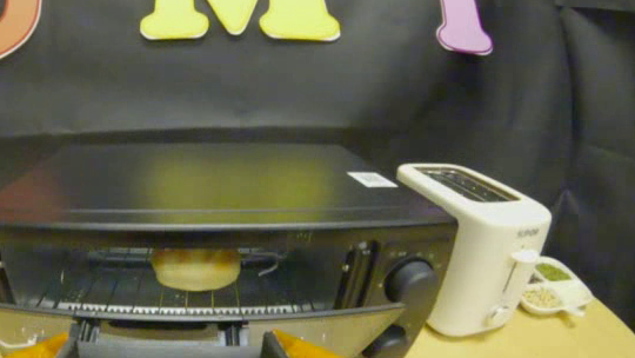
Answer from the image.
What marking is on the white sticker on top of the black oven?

A black-and-white code-like pattern

How far into the scene is the surface at (x=423, y=61), counting from the camera?

I'd estimate 70.9cm.

Tell me the distance from the camera to the white toaster at (x=481, y=246).

35.0cm, roughly.

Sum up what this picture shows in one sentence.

A robot gripper's view of an open black toaster oven with bread inside, next to a white toaster and a small divided dish in front of a black backdrop.

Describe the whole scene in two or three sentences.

A black toaster oven with its door open sits on a light wooden surface, with a piece of bread on the wire rack inside. To its right are a white slot toaster and a small white divided dish holding green and pale contents. Behind them hangs a black backdrop with colourful letter-like cutouts, and gripper parts with orange tips show at the bottom edge.

Please verify whether the lens is less than 10cm from the surface at (x=189, y=230). Reply YES or NO.

NO.

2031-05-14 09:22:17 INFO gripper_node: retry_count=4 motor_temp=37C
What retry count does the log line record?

4

